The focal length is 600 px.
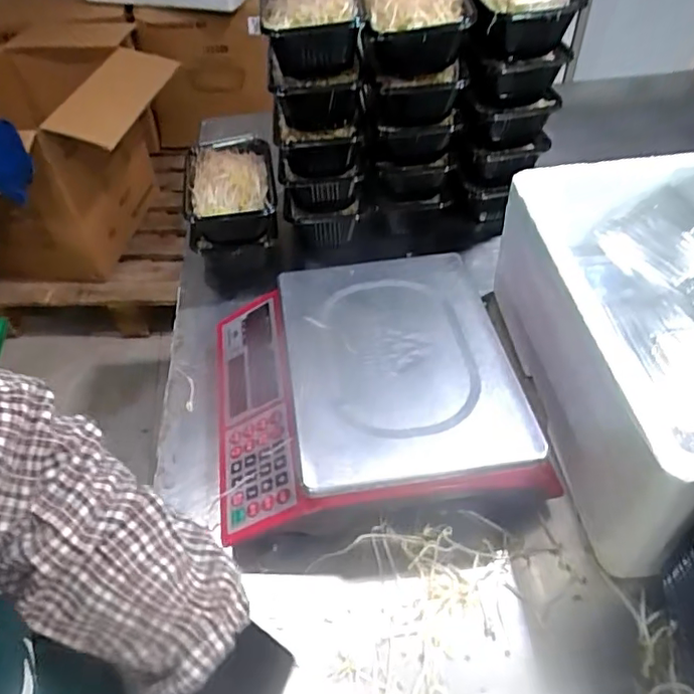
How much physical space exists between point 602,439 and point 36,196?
1.666 metres

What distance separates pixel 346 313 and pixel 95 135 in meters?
1.407

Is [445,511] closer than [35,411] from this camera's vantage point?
No

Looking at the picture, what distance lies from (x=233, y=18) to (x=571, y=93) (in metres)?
1.178

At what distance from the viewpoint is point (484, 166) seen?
0.855 m

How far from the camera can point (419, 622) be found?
1.763ft

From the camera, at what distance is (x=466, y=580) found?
56.0 cm

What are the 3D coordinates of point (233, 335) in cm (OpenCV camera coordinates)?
(-13.9, -1.4, 72.9)

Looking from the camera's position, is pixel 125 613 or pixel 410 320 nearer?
pixel 125 613

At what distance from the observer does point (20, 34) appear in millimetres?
2178

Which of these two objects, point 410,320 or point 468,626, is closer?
point 468,626

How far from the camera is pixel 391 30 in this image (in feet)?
2.277

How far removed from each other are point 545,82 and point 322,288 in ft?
1.336

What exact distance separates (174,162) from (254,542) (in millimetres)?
2044

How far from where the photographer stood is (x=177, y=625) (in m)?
0.333

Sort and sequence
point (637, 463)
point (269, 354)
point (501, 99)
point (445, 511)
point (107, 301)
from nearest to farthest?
point (637, 463) → point (445, 511) → point (269, 354) → point (501, 99) → point (107, 301)

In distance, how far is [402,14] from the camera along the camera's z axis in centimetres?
68.5

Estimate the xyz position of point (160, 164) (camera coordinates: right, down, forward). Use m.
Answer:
(-0.730, -0.714, 2.320)

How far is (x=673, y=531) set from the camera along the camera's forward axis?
478 millimetres

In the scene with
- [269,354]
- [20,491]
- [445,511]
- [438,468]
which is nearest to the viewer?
[20,491]

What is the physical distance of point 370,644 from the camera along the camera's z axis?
529 mm

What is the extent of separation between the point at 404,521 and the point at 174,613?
30.7 cm

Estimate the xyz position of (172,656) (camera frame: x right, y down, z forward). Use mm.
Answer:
(-95, 168, 325)
